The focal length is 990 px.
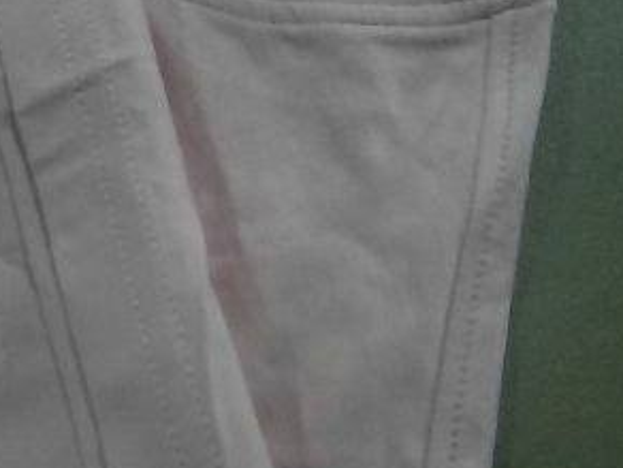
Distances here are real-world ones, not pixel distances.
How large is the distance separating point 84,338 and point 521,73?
0.321ft

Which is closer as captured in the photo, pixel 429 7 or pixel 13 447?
pixel 13 447

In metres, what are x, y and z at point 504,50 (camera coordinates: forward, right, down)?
(0.197, 0.038, -0.036)

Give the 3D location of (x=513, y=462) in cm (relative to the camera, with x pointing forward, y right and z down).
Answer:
(18.1, 3.4, 3.9)

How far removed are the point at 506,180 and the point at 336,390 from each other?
2.01 inches

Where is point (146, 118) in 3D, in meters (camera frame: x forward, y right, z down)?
(0.185, -0.031, -0.022)

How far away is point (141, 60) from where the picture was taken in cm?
18.7

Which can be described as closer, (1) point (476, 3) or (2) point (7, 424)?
(2) point (7, 424)

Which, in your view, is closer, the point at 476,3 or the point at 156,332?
the point at 156,332

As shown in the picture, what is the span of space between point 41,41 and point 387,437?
97 mm

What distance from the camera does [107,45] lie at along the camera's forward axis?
186 mm

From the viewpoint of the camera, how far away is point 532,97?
195 millimetres

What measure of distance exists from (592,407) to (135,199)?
89mm

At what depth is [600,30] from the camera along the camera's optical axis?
0.20 m

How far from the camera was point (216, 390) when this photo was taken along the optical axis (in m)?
0.18

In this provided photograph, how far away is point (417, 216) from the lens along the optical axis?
188mm

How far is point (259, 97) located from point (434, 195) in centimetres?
3.8

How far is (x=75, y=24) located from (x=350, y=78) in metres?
0.06

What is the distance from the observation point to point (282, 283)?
18.3 cm

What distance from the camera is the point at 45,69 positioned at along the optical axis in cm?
18.4

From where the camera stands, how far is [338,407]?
0.18 m
